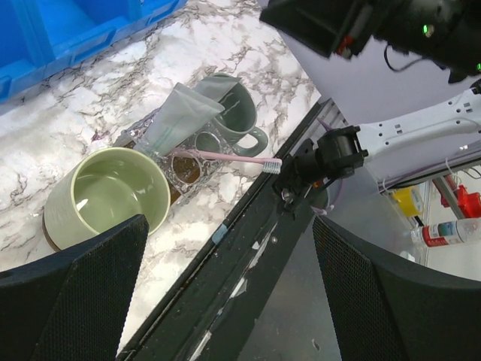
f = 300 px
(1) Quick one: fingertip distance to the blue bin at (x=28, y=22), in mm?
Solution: Around 293 millimeters, I'd say.
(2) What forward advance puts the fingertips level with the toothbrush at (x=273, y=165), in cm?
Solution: 15.1 centimeters forward.
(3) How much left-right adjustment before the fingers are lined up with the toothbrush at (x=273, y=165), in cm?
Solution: 4.1 centimeters right, approximately.
